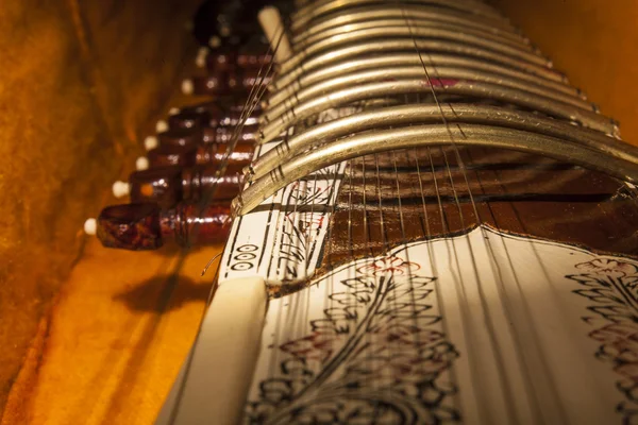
What's the spatial distance between pixel (x=410, y=283) and the curved metal rod at (x=435, y=116)?

I get 38 millimetres.

what depth is the curved metal rod at (x=435, y=116) at

Its depth is about 136 millimetres.

Say the depth of pixel (x=12, y=286).

Pixel (x=12, y=286) sits about 192 millimetres away.

quick q: pixel (x=38, y=357) under 300 millimetres from the cam? Reply YES or NO.

YES

Could you work out the distance between pixel (x=12, y=286) and pixel (x=38, y=357)?

roughly 24 millimetres

